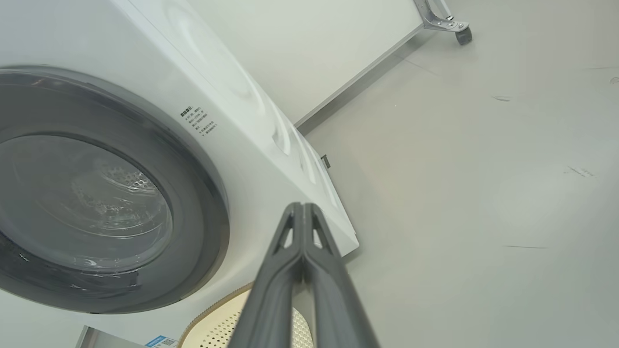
The picture puts the spot at 601,82 at a depth of 0.594 m.
Looking at the spot at 232,29 and the spot at 448,144, the one further back is the spot at 232,29.
Of the two, the spot at 455,76 and the spot at 372,52, the farther is the spot at 372,52.
Comparing the spot at 430,31 and the spot at 446,46, the more distant object is the spot at 430,31.
The actual distance between the spot at 448,144 and the spot at 372,52 is close to 0.538 m.
